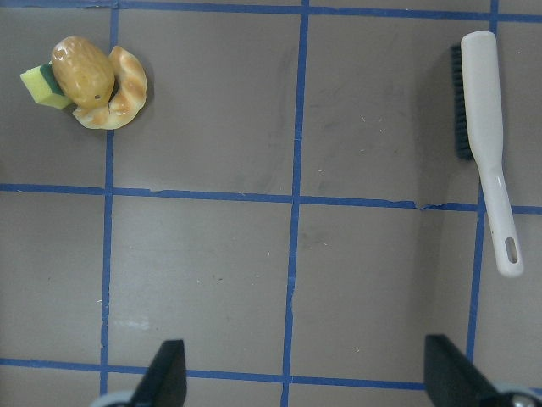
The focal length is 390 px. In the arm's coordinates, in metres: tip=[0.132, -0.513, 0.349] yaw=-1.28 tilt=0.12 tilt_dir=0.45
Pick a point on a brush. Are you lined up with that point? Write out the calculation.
Brush: pixel (475, 59)
Spot straight below the gripper: (290, 252)
Gap right in the picture ≈ 0.212 m
Gap up in the picture ≈ 0.219 m
Picture right, in the arm's axes = (cos(yaw), sin(yaw)) = (cos(-1.28), sin(-1.28)) = (0.287, -0.958)
Picture up, in the arm's axes = (-sin(yaw), cos(yaw)) = (0.958, 0.287)
Move = gap right × picture right + gap up × picture up = 0.212 × (0.287, -0.958) + 0.219 × (0.958, 0.287) = (0.271, -0.140) m
Target = tip + move = (0.132, -0.513) + (0.271, -0.140) = (0.403, -0.653) m
Length of the move = √(0.271² + (-0.140)²) = 0.305 m
Lined up (within 0.02 m)? 0.305 ≥ 0.02, so no
